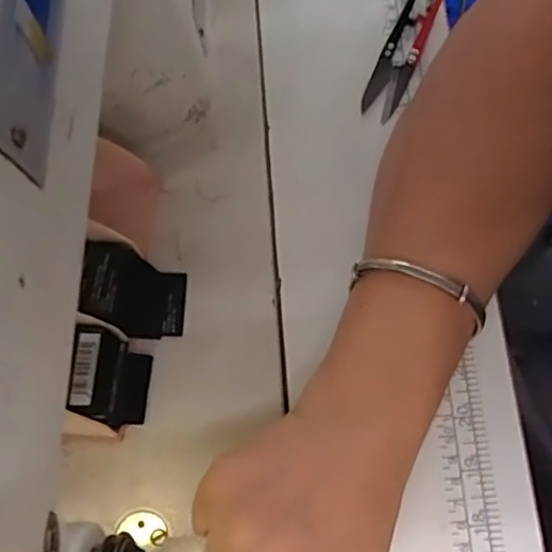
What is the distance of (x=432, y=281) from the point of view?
0.264 metres

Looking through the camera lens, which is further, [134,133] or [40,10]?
[134,133]

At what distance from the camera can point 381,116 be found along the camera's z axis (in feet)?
1.170

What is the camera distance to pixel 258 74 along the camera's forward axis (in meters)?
0.381

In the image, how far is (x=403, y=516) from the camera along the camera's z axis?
27.8cm

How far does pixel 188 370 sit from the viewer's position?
1.034ft

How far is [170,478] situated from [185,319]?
0.081m

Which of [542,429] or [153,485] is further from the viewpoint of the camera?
[542,429]

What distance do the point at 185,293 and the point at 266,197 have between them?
0.069 metres

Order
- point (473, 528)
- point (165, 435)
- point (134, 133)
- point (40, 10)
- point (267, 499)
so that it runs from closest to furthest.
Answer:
1. point (40, 10)
2. point (267, 499)
3. point (473, 528)
4. point (165, 435)
5. point (134, 133)

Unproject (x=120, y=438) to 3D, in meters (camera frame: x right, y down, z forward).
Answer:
(-0.076, 0.081, 0.303)

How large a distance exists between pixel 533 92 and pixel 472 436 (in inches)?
6.30

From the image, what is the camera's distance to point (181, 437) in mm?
300

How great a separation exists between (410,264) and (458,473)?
0.104 m

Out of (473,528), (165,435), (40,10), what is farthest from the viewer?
(165,435)

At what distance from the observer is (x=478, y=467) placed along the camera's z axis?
0.282m

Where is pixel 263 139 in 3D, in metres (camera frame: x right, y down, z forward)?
(-0.006, -0.074, 0.364)

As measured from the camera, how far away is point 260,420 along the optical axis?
0.983 ft

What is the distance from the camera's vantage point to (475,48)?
0.307m

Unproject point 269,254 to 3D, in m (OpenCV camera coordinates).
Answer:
(-0.003, -0.010, 0.336)

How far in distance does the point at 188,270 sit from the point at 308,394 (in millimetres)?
112

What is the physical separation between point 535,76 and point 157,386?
228 millimetres

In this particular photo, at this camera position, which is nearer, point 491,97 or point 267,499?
point 267,499
